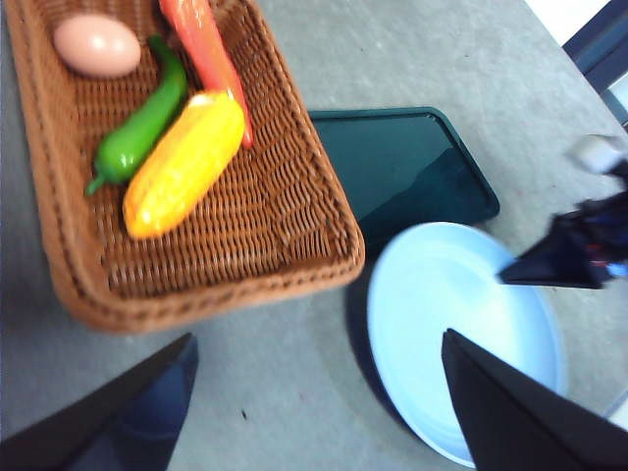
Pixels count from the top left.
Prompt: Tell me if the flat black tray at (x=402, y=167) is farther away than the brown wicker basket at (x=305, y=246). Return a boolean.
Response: True

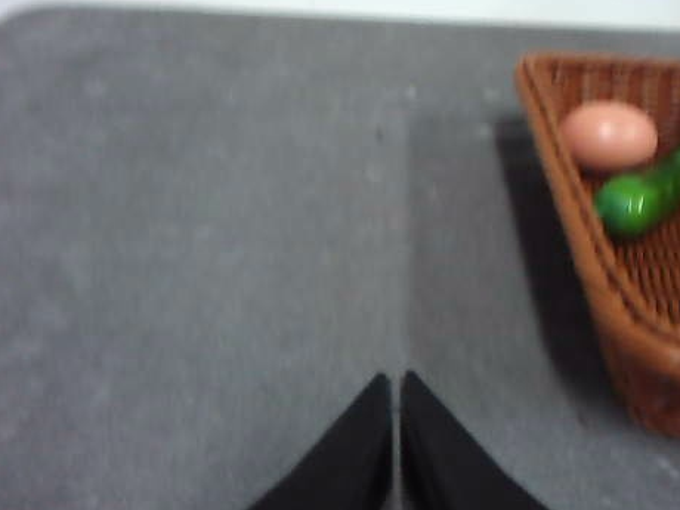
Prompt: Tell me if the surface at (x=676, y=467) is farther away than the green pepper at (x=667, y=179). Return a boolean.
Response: False

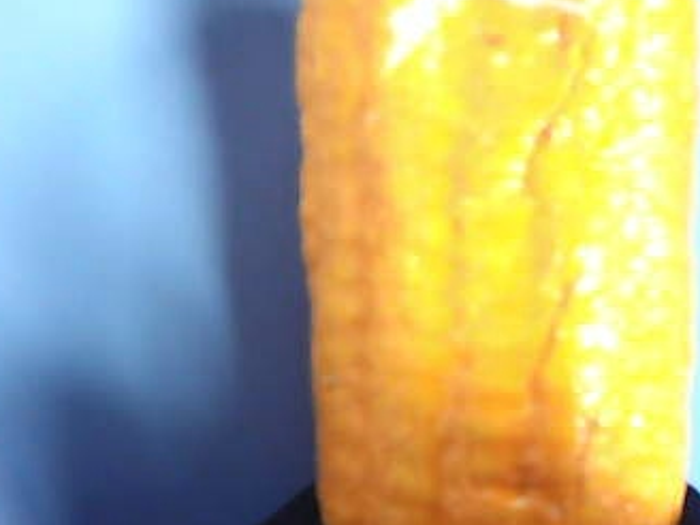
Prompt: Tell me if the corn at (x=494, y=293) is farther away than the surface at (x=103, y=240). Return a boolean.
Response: False

